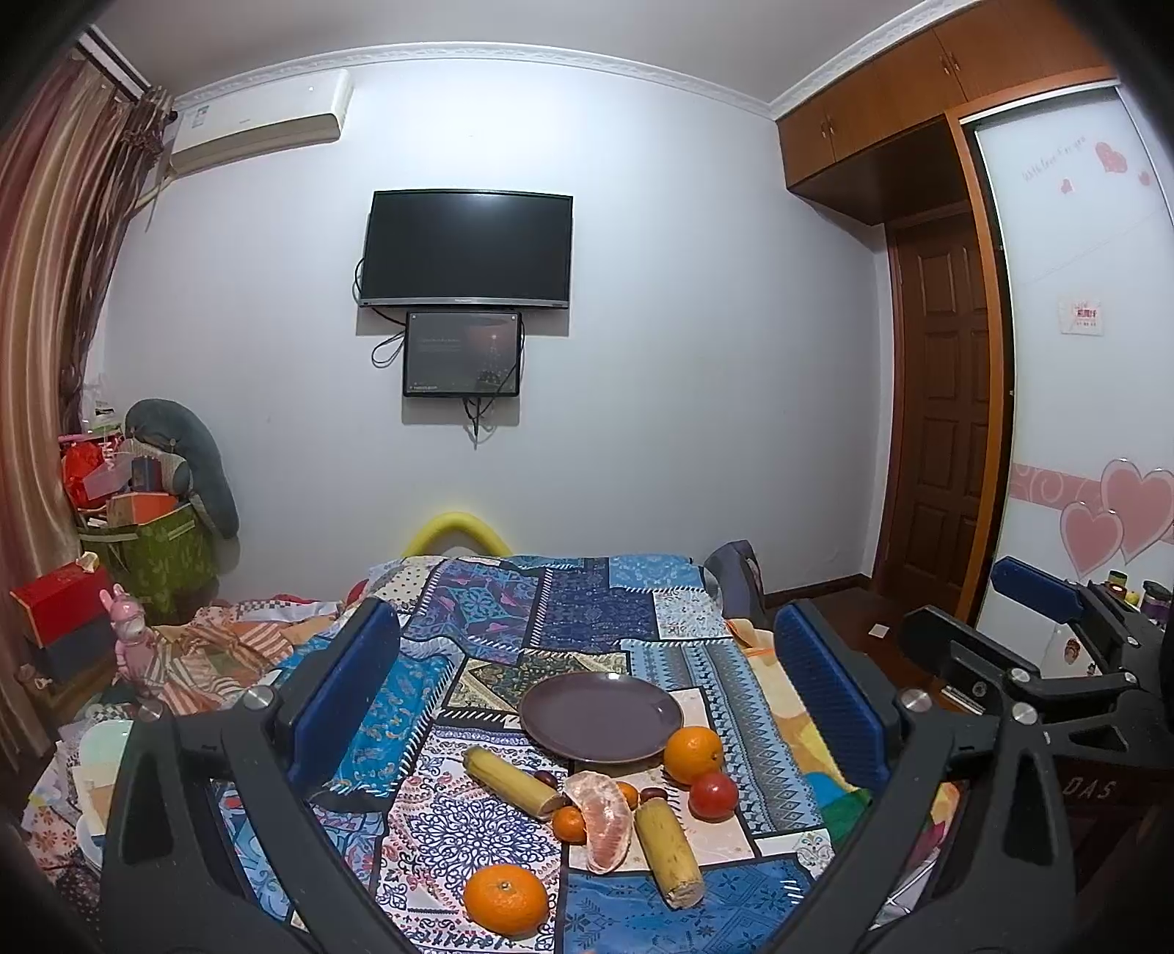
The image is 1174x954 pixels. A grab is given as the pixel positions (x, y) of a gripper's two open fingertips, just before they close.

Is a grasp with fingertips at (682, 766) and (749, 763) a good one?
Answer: No

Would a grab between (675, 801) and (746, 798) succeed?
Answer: Yes

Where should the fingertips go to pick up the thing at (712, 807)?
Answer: [[659, 767], [727, 751]]

